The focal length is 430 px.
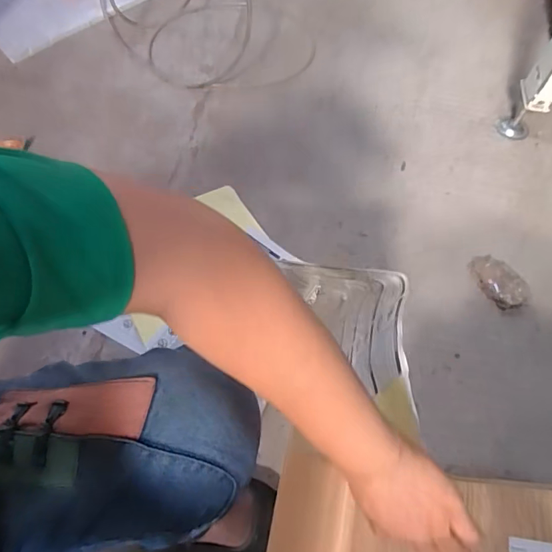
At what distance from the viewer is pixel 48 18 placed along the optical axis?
3.972 ft

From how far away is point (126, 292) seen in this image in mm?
200

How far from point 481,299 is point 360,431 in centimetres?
64.3

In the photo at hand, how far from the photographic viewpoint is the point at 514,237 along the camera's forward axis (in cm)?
91.2

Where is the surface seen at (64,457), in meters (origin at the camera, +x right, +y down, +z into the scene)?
(-0.147, 0.125, 0.297)

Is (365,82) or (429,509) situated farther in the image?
(365,82)

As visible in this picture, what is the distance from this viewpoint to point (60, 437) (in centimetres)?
29.8

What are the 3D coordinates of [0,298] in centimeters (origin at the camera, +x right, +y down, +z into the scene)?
(-11.3, 0.9, 16.8)

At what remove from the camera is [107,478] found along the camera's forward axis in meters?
0.293

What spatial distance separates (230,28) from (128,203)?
4.150 feet

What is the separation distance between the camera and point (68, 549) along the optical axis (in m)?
0.324

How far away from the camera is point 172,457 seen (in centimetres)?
28.6

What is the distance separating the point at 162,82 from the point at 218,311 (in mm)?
1034

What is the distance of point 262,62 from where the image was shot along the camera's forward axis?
1128mm

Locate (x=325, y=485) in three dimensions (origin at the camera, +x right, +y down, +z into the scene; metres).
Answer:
(0.065, 0.283, 0.625)

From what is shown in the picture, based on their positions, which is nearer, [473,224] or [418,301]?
[418,301]

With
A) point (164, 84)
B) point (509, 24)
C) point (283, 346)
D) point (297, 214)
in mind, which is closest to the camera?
point (283, 346)

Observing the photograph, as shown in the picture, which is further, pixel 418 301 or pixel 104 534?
pixel 418 301

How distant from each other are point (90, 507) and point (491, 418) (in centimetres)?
64.5

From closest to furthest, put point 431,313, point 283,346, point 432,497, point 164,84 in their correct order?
1. point 283,346
2. point 432,497
3. point 431,313
4. point 164,84

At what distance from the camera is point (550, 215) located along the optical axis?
0.943 metres

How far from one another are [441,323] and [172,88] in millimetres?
844

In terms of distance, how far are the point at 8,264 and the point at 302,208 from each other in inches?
31.16
